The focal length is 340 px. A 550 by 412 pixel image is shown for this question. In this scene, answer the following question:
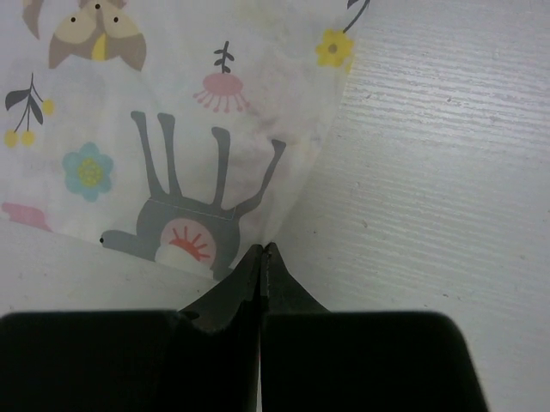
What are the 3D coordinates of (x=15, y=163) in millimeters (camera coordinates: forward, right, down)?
(160, -124, -21)

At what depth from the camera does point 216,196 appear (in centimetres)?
14.6

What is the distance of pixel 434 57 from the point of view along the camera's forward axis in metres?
0.124

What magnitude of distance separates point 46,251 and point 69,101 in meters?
0.072

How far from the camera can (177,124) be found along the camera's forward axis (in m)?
0.144

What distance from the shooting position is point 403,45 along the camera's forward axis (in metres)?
0.125

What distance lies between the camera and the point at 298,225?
0.141 metres

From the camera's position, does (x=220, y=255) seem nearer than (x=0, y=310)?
Yes

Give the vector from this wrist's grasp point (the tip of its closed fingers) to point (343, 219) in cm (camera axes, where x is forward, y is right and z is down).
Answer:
(-1.1, 3.2, -1.5)

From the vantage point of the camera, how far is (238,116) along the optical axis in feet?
0.456

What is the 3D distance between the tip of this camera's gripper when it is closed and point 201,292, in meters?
0.034

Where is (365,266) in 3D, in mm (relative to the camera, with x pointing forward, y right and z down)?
(139, 36, 24)

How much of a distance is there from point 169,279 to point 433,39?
14.6cm

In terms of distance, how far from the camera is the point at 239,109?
0.138m

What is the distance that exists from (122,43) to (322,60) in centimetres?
8.6

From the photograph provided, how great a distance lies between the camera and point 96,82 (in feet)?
0.485

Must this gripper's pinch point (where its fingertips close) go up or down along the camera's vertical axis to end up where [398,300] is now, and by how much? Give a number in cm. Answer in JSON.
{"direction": "down", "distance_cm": 1.9}

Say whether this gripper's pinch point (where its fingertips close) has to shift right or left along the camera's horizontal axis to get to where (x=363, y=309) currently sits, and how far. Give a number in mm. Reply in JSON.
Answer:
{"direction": "right", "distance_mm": 42}

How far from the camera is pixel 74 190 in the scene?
0.515 feet

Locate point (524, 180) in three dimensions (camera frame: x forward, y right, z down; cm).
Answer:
(12.6, 9.3, -1.0)

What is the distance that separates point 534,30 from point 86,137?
18.2 cm

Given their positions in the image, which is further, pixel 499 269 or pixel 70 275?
pixel 70 275

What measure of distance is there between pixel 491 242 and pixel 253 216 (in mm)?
95

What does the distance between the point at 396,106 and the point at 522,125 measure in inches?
1.79
